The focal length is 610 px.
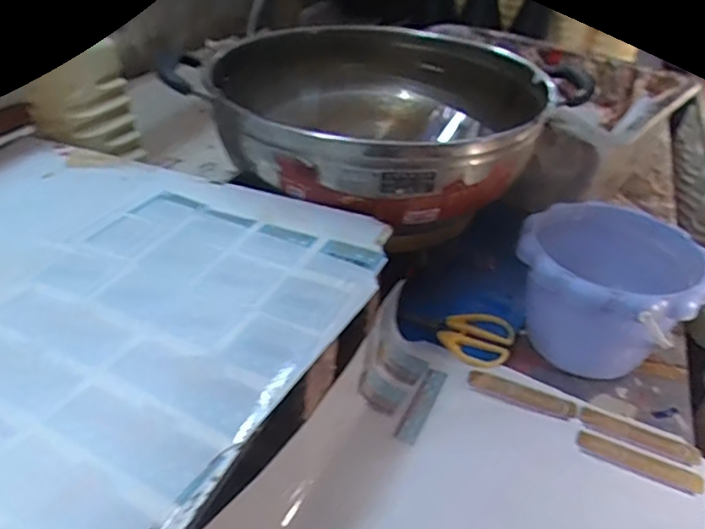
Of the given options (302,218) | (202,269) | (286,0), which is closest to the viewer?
(202,269)

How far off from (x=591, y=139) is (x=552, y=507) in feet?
1.238

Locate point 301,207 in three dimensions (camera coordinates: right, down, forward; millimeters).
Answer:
(-42, -47, 504)

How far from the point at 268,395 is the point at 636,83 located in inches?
28.19

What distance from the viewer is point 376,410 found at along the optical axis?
1.663 feet

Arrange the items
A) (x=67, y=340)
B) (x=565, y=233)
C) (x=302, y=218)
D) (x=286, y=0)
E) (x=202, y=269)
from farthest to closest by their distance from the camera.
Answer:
(x=286, y=0)
(x=565, y=233)
(x=302, y=218)
(x=202, y=269)
(x=67, y=340)

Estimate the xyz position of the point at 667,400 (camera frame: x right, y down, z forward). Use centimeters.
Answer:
(27.4, 11.8, 53.4)

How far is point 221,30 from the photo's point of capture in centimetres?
120.8

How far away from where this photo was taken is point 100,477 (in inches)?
11.67

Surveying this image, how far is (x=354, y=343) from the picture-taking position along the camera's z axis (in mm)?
451

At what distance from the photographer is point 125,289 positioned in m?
0.411

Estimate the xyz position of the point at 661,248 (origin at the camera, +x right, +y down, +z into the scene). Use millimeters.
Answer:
(272, -14, 541)

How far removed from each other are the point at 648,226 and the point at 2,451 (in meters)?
0.514

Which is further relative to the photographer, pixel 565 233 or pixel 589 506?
pixel 565 233

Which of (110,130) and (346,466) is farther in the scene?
(110,130)

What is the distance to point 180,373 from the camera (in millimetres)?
352

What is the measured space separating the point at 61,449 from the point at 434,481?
257 millimetres

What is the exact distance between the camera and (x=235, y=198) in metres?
0.520

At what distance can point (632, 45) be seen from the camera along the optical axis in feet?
3.158

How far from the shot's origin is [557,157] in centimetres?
67.5

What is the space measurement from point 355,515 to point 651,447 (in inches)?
9.83

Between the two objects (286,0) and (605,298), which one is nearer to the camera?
(605,298)

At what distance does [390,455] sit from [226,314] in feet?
0.563
